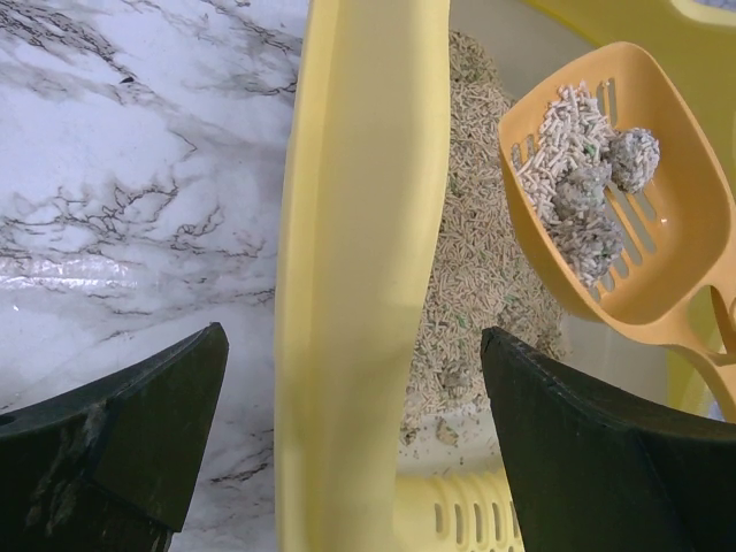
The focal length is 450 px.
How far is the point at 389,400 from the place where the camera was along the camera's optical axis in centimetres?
16.2

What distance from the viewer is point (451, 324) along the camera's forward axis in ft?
1.012

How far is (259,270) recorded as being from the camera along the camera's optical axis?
10.39 inches

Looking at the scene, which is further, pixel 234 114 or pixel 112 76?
pixel 234 114

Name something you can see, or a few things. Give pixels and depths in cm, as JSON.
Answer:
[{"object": "loaded scoop", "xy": [661, 246], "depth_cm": 20.8}]

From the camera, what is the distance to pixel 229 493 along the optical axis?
0.243m

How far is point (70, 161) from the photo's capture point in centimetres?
22.4

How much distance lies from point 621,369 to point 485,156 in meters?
0.205

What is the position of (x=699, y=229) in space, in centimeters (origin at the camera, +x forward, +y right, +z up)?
(20.2, 14.9, 2.4)

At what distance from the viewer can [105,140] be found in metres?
0.233

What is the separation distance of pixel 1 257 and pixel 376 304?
0.593 feet

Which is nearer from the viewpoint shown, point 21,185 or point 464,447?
point 21,185

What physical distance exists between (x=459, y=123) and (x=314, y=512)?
26.2cm

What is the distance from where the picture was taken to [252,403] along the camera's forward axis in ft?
0.833

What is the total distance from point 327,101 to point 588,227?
0.126 meters

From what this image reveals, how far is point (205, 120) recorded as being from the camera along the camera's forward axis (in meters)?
0.259

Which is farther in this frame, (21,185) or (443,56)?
(21,185)

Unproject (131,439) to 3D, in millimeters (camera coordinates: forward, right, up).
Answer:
(91, -49, -32)
